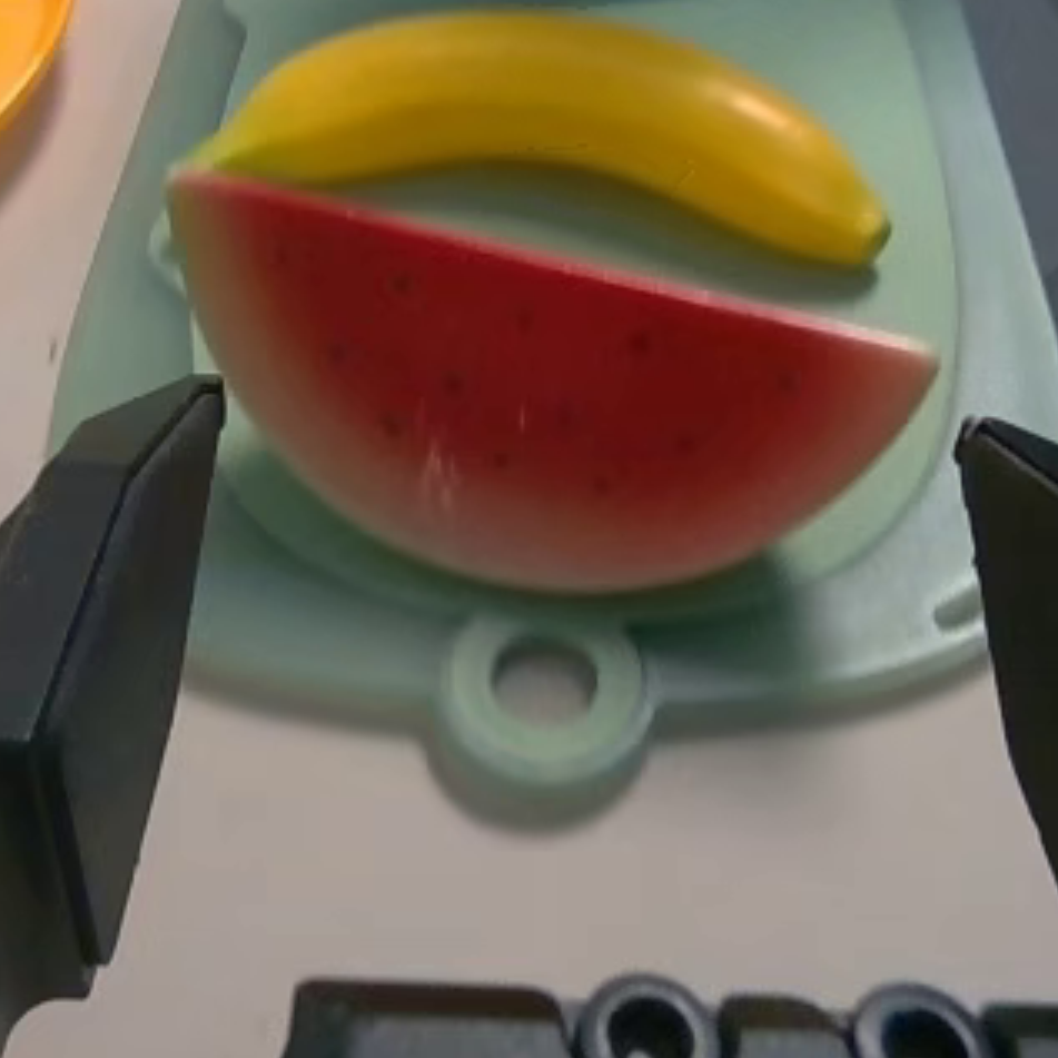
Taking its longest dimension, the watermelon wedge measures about 11.4 centimeters.
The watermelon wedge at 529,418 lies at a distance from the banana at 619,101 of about 11.7 centimeters.
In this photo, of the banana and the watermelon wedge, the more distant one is the banana.
